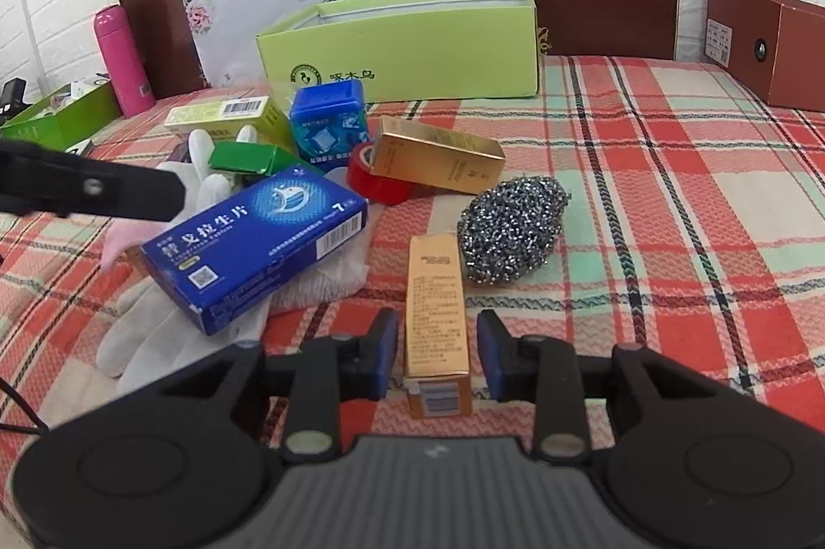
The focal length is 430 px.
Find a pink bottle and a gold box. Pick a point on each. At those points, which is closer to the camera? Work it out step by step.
Pink bottle: at (112, 27), depth ≈ 49.1 cm
Gold box: at (409, 150), depth ≈ 25.3 cm
Comparison: 25.3 < 49.1
Closer to the camera: gold box
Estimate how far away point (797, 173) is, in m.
0.257
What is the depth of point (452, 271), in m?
0.160
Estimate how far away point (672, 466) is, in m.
0.046
